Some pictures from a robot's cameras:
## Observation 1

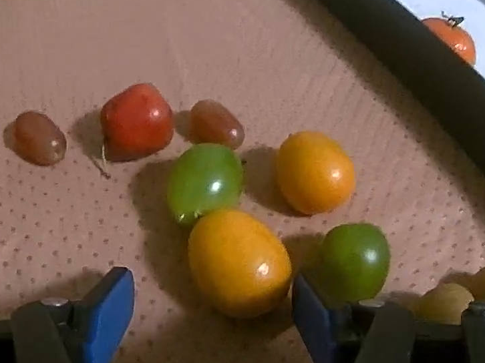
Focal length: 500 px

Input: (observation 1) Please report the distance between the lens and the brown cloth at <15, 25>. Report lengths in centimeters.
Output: 28
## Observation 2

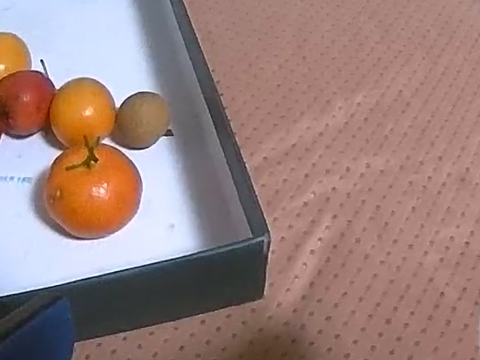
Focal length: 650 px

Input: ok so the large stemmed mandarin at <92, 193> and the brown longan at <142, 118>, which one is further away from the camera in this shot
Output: brown longan
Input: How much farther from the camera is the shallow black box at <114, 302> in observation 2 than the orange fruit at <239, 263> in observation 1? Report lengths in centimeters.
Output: 6
